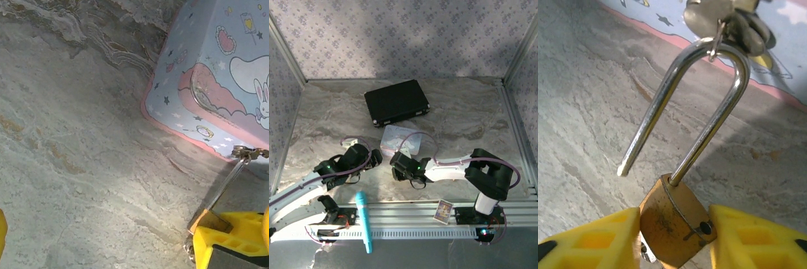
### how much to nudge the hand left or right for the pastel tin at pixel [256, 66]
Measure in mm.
right 90 mm

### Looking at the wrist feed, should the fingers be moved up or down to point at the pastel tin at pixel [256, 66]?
up

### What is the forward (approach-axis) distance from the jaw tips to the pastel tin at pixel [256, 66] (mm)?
113 mm

